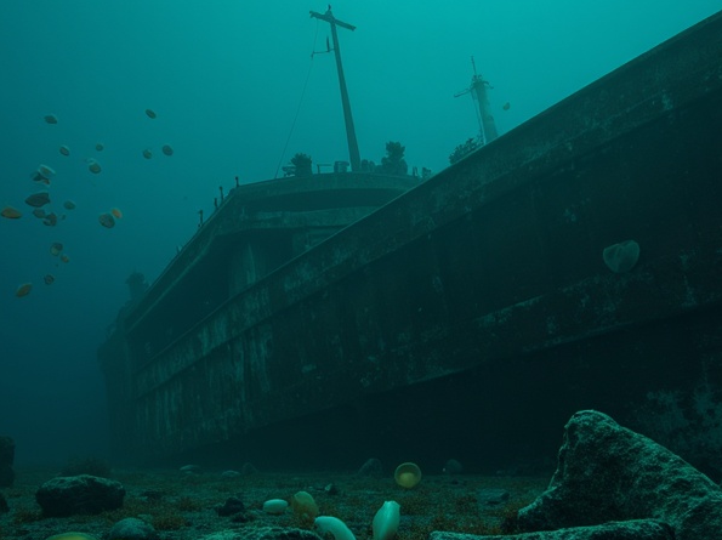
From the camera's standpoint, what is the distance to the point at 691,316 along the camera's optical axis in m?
6.73

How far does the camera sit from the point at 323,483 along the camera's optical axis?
9777mm

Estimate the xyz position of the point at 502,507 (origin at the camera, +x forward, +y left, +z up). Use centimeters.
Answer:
(600, -144, -243)

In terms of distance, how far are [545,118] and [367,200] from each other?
9.68m

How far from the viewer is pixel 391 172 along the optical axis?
20150 mm

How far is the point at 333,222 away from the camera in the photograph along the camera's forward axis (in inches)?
645

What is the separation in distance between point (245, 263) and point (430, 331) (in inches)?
342

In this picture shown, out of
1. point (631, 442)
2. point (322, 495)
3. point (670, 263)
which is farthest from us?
point (322, 495)

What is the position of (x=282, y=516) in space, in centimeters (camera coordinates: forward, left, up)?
(640, 85, -268)

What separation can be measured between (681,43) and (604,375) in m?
4.07

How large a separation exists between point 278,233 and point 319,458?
21.4ft

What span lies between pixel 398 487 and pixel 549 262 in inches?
147

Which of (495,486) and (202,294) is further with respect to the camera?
(202,294)

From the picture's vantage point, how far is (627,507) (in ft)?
14.3

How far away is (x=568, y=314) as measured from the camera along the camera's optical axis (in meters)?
7.67

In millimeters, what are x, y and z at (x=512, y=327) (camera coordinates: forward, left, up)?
(8283, -2125, -810)

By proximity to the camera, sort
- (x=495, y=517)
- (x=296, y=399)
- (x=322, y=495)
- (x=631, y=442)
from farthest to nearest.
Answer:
(x=296, y=399)
(x=322, y=495)
(x=495, y=517)
(x=631, y=442)

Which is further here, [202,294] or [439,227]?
[202,294]

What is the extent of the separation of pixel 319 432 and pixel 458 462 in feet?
13.2

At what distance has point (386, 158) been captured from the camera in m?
21.6

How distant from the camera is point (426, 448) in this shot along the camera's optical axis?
994 centimetres

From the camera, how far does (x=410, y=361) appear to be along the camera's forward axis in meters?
9.82

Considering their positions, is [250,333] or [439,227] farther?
[250,333]
